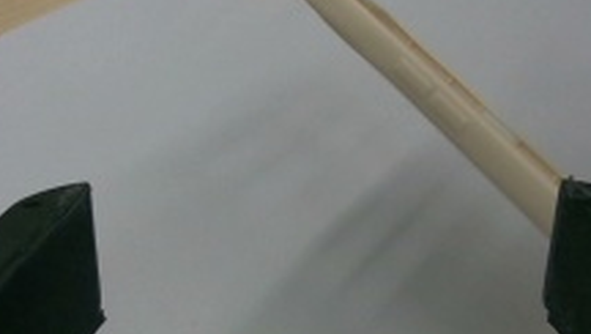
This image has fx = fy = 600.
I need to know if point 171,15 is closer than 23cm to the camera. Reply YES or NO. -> NO.
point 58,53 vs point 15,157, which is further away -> Point 58,53.
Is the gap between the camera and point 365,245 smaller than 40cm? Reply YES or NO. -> YES.
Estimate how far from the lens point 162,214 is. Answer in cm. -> 28.4cm.
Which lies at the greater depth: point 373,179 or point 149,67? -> Point 149,67.
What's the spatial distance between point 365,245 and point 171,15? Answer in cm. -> 21.6cm.
